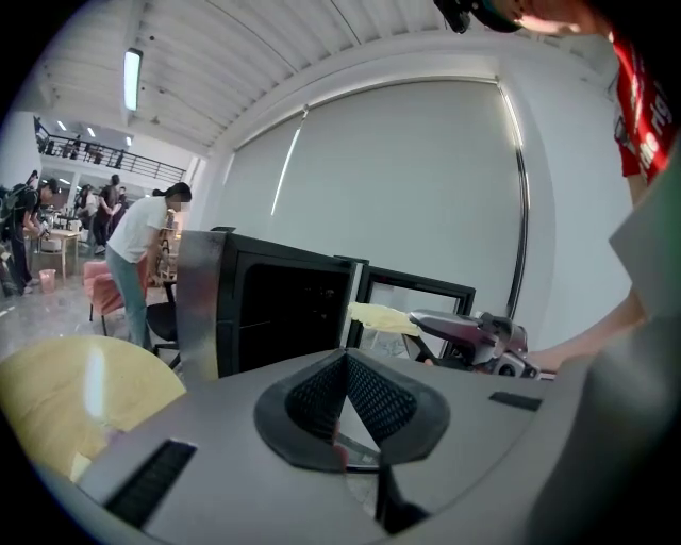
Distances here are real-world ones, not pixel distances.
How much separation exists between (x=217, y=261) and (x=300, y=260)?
13.9 centimetres

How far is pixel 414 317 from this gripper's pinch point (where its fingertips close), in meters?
0.086

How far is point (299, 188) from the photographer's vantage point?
120.2 cm

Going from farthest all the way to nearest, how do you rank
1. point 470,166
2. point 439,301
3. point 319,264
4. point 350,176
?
point 350,176
point 470,166
point 439,301
point 319,264

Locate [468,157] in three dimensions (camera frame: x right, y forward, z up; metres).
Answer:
(0.692, 0.634, 0.625)

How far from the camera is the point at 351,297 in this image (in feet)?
1.571

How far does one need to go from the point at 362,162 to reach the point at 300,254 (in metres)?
0.982

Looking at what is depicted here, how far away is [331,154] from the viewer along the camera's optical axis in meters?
1.066

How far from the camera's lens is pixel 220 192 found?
2100mm

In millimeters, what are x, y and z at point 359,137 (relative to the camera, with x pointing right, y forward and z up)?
(119, 959, 956)

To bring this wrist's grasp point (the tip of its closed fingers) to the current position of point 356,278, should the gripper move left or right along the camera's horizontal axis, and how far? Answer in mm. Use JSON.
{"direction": "right", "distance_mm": 35}

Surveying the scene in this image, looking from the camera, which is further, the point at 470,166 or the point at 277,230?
the point at 277,230

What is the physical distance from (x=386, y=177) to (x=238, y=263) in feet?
3.163

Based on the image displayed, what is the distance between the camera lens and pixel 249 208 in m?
1.575

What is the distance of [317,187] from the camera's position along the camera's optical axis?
111.1cm

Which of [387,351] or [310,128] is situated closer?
[387,351]

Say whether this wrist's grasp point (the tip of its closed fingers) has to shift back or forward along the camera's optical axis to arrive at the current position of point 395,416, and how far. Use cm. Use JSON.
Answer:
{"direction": "back", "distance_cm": 5.0}

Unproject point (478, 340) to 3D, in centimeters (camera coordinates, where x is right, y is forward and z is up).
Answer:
(15.1, 13.9, -7.7)

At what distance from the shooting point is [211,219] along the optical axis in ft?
6.899

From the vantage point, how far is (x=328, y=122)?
1.107 meters

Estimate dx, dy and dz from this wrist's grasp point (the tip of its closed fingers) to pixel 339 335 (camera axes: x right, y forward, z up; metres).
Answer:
(-0.016, 0.373, -0.151)

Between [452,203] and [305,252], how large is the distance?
81.5 cm

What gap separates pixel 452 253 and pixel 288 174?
55.86 inches

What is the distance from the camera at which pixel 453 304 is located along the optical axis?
1.524ft

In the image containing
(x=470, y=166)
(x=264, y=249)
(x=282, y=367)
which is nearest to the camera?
(x=282, y=367)

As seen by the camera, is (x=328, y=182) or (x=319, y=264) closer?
(x=319, y=264)

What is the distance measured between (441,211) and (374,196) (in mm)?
390
